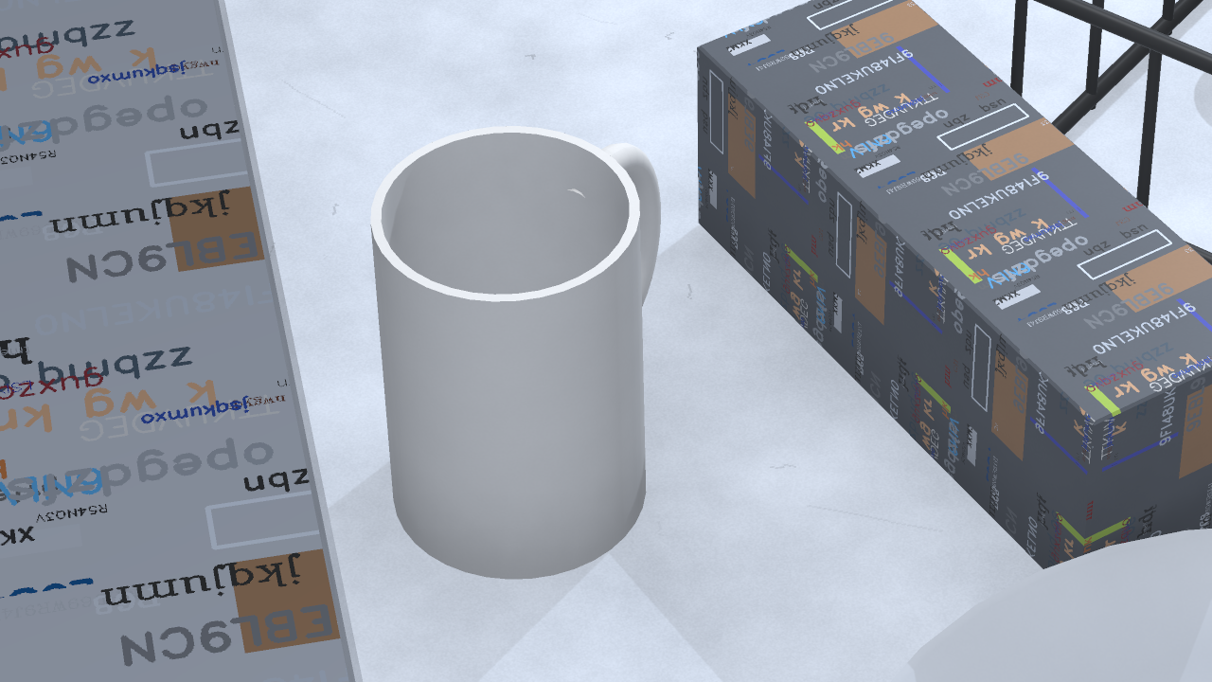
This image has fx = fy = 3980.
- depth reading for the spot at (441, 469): 1.15 metres.
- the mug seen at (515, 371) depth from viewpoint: 1.12 metres.
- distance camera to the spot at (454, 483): 1.15 metres.
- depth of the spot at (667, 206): 1.30 metres.
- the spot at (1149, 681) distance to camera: 1.12 metres.
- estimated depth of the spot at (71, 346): 2.36 metres.
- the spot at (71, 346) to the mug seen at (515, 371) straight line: 1.28 metres.
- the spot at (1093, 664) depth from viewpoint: 1.12 metres.
